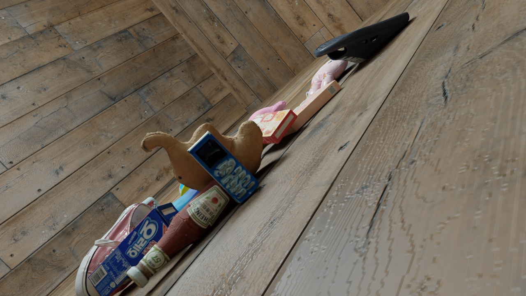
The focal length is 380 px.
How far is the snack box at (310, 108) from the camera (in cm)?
86.0
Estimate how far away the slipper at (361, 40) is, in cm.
94.1
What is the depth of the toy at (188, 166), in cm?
67.8
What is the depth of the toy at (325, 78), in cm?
103.0
